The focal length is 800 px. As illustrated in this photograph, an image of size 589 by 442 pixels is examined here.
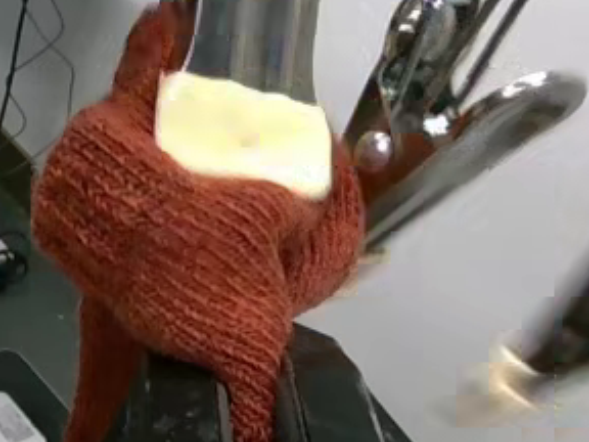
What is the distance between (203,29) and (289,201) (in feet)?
0.08

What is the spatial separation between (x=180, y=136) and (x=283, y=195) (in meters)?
0.01

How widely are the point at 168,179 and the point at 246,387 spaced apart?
0.072ft

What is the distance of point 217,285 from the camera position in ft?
0.25

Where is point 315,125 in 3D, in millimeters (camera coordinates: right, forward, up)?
(2, 96, 11)

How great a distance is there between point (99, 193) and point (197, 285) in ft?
0.05

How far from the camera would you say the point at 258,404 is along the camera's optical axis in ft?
0.25

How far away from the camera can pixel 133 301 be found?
0.254ft

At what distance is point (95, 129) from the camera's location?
0.277ft

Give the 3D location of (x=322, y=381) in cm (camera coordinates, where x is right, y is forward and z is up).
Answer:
(0.3, 7.9, -1.6)

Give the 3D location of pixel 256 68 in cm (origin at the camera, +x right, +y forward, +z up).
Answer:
(-0.5, 9.5, 1.8)

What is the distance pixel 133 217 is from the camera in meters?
0.08

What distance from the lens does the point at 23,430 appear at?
99.5cm

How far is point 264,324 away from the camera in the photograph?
79mm

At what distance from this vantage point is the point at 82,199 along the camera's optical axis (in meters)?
0.08

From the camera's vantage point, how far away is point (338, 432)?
71 millimetres
